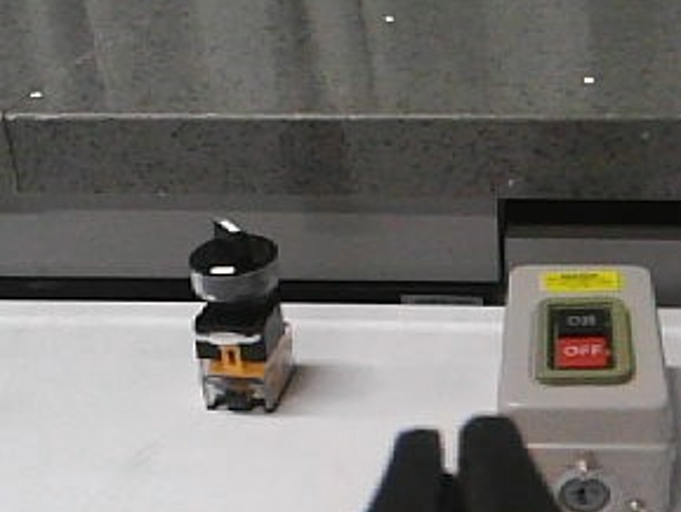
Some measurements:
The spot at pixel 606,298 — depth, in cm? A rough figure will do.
43
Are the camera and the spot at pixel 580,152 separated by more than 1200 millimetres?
No
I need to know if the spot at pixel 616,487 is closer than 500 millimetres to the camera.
Yes
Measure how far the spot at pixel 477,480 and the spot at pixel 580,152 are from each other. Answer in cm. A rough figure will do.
40
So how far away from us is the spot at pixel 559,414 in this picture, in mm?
377
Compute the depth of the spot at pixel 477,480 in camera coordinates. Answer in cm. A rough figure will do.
10
